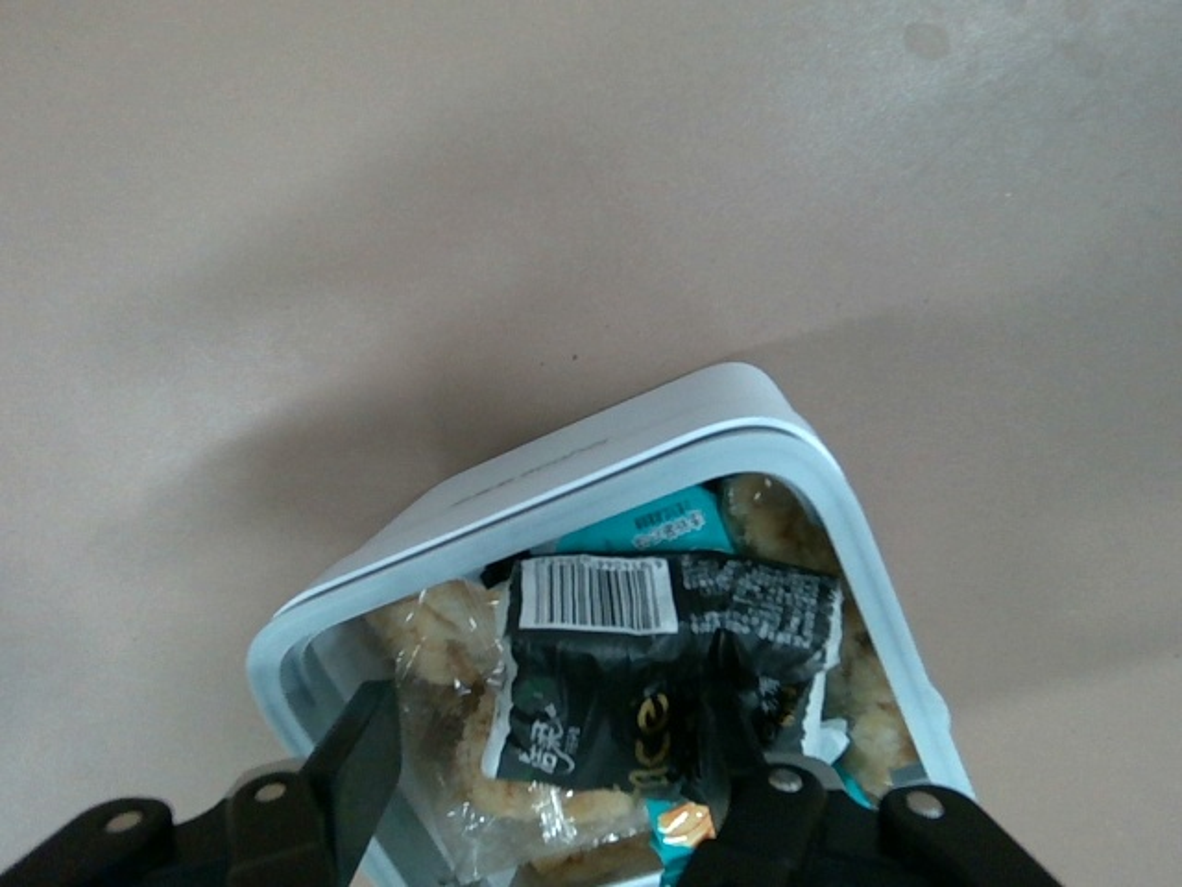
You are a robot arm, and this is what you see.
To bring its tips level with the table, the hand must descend 12 cm.
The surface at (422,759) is 10 cm above the table.
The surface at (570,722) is 12 cm above the table.
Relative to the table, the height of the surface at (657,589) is 11 cm.
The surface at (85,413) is 0 cm above the table.
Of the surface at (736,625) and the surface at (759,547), the surface at (759,547) is lower.
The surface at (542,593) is 12 cm above the table.
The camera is 26 cm above the table.
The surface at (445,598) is 10 cm above the table.
